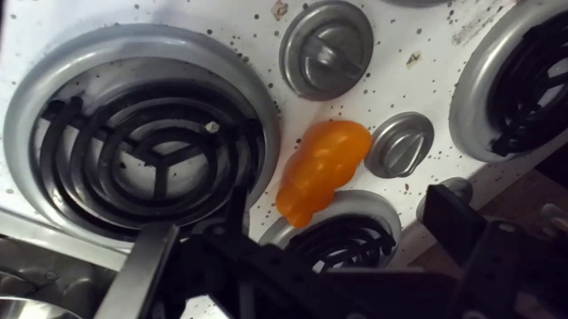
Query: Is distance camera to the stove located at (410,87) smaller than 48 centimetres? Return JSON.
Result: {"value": true}
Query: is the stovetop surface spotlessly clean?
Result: no, it has lots of specks and stains on it.
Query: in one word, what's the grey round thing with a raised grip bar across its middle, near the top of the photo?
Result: knob
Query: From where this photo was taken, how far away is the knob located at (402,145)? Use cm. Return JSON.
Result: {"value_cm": 22}
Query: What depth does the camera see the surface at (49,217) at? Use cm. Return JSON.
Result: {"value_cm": 18}
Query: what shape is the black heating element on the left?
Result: a round spiral coil
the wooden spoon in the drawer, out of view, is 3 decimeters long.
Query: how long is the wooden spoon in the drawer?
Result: the wooden spoon is 3 decimeters long.
